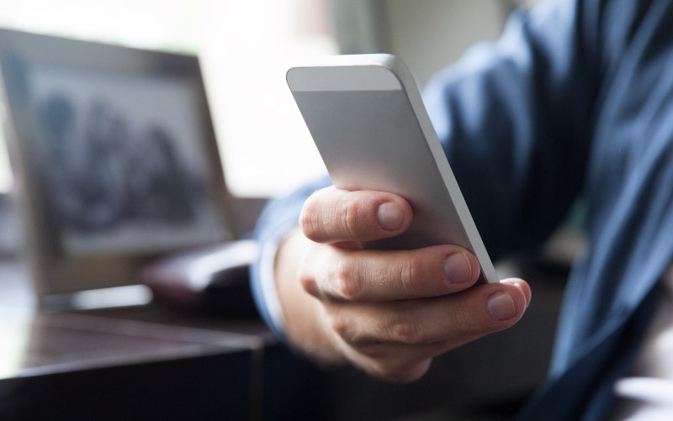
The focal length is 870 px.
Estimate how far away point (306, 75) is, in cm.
33.8
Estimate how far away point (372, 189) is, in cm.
36.9
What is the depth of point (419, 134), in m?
0.319
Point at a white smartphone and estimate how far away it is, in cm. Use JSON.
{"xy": [384, 146], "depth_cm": 33.7}
